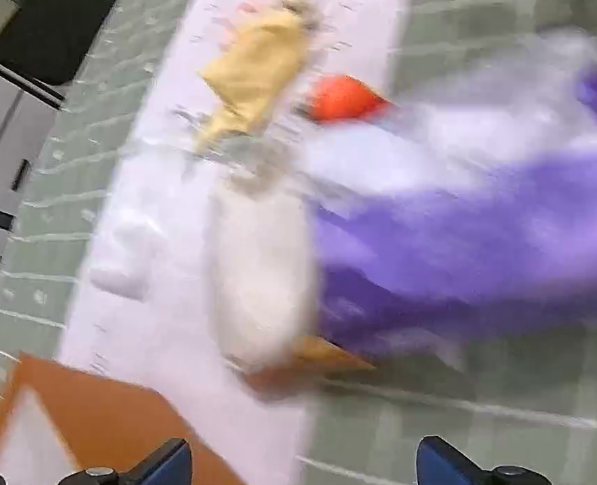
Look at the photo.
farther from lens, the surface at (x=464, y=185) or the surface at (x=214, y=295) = the surface at (x=214, y=295)
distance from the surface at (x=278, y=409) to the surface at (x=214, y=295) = 2.9 inches
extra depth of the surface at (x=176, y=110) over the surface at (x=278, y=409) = 7.5 inches
